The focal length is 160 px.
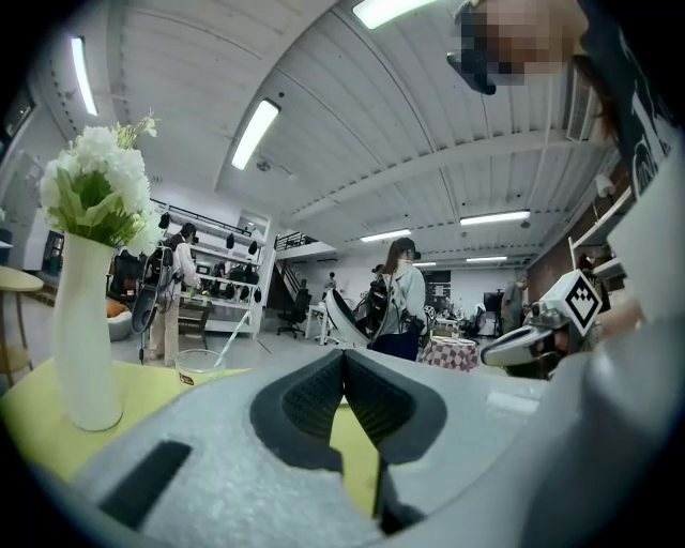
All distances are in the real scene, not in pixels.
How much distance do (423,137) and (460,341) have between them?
2355mm

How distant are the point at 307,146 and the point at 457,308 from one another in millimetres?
5310

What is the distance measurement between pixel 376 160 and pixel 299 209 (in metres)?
2.182

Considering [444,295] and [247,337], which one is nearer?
[247,337]

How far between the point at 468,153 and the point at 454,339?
7.152 ft

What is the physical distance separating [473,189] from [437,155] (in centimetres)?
105.2

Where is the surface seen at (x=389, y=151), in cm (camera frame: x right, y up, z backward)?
(61.4, 156.1, -180.8)

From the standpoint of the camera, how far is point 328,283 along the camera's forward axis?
16.353 ft

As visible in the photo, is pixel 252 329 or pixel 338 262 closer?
pixel 252 329

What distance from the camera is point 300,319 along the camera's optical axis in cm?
368.7

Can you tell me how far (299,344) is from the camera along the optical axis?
119.34 inches

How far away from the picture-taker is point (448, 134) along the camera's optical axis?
1332 mm

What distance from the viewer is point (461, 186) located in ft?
6.817

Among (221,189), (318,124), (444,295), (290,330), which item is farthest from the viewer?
(444,295)

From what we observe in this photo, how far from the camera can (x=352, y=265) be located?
493.6 cm

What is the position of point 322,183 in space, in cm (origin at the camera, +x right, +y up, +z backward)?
(-34.4, 151.5, -263.0)

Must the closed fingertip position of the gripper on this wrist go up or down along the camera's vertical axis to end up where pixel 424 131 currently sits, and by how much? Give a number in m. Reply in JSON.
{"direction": "up", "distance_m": 1.644}

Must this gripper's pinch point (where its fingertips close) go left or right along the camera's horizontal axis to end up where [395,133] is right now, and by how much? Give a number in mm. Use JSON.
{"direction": "right", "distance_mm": 617}

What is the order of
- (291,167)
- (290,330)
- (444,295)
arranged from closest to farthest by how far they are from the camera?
(291,167)
(290,330)
(444,295)

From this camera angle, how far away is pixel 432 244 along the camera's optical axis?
4.392m

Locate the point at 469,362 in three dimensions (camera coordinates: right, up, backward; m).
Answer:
(1.272, -0.930, -1.243)

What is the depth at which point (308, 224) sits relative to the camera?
426.8 centimetres

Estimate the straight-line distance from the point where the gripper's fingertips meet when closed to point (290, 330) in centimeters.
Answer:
400.4

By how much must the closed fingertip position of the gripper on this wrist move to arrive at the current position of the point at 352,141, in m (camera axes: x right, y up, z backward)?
(0.123, 1.682, -1.629)

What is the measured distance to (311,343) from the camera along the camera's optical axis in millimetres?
3227

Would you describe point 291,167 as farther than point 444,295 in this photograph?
No

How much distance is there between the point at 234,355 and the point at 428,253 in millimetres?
5668
